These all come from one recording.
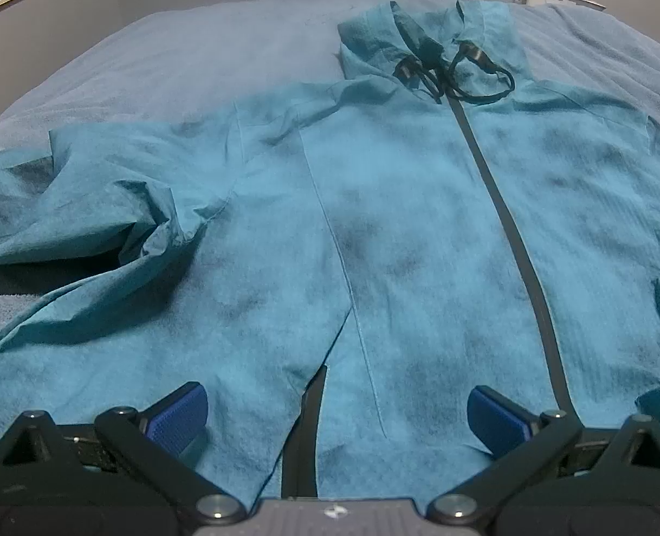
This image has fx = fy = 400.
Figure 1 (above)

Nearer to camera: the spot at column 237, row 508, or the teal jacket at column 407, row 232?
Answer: The spot at column 237, row 508.
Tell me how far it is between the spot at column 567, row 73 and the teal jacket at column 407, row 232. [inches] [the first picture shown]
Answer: 21.6 inches.
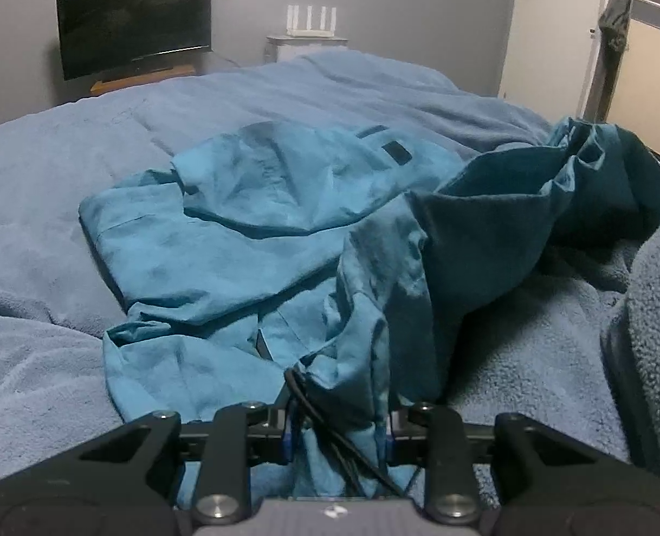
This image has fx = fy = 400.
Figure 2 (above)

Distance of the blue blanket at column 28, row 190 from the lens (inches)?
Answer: 22.5 inches.
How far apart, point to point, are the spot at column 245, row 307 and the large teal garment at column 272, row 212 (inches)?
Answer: 6.4 inches.
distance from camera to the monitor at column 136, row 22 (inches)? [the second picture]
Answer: 65.1 inches.
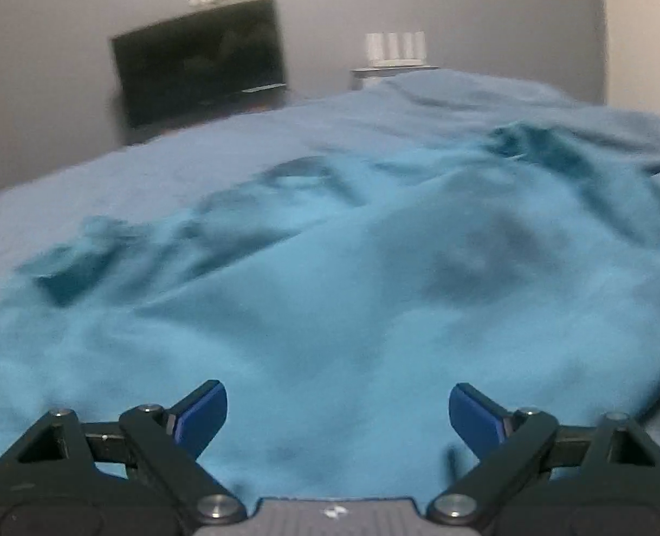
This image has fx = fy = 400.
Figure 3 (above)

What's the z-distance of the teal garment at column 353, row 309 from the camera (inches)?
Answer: 10.6 inches.
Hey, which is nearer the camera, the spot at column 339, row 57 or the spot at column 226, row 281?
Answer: The spot at column 226, row 281.
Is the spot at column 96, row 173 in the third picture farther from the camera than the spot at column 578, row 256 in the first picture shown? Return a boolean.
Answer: True
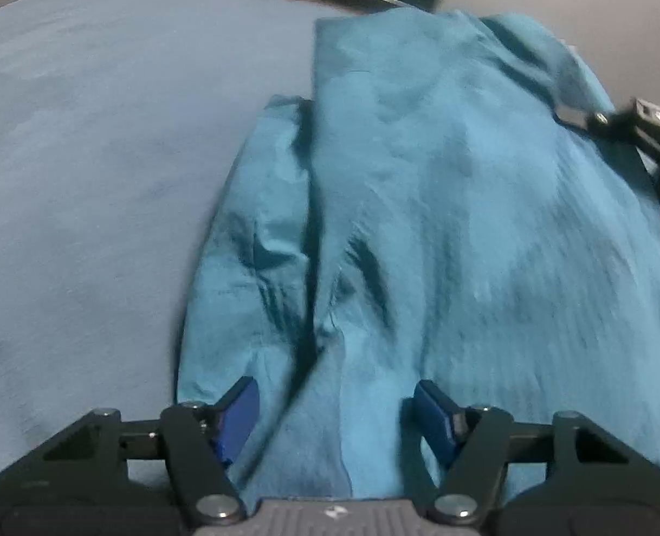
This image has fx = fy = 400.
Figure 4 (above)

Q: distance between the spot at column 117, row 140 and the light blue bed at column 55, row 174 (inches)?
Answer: 2.7 inches.
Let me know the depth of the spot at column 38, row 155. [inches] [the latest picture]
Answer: 9.8 inches.
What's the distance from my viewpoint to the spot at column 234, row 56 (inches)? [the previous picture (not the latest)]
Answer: 70.9 inches.
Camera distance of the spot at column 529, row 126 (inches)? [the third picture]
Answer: 15.7 inches.
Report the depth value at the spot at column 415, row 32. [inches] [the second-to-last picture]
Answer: 80.2 inches.
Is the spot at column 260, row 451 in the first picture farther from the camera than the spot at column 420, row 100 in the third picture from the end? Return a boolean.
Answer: False
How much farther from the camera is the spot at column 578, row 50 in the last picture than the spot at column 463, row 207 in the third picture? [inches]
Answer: 57.0 inches.
